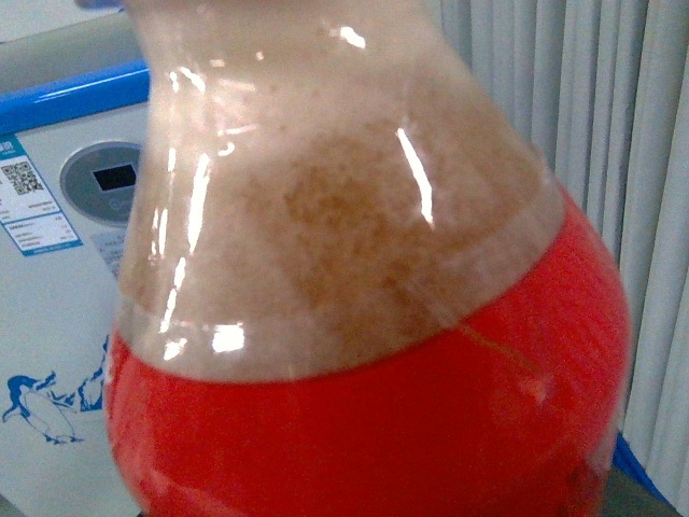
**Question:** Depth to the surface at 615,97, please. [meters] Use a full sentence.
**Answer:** The photo places the surface at 615,97 at a depth of 0.42 m.

